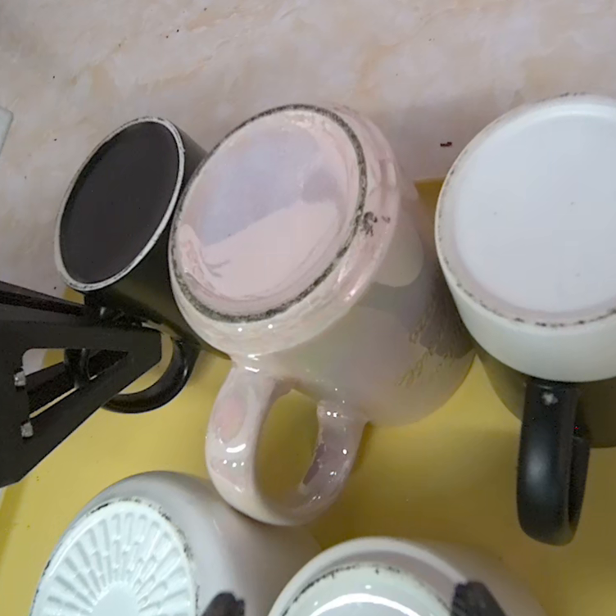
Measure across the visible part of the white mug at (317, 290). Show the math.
Real span ~ 13.9 cm
Endpoints: (282, 108), (351, 467)
Span in pixels = sqrt((351 - 282)**2 + (467 - 108)**2) = 366 px
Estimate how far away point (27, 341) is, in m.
0.213
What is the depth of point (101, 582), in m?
0.188
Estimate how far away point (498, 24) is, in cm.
31.1
